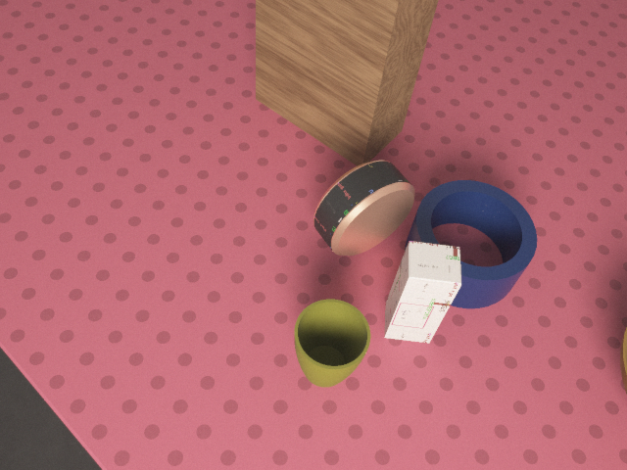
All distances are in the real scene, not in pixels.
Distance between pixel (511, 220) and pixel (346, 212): 15.2 centimetres
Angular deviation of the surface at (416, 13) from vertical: 0°
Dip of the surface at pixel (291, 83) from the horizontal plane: 90°
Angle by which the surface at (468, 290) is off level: 90°
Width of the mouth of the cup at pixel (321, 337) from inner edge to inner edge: 4.9 centimetres
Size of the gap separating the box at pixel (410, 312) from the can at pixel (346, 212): 4.9 centimetres
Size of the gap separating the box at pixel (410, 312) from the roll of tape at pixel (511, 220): 1.3 centimetres
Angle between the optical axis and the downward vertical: 35°
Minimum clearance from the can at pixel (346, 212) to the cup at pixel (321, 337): 6.1 centimetres
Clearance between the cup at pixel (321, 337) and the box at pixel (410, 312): 2.8 centimetres
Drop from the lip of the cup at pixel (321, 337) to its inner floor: 5.6 centimetres
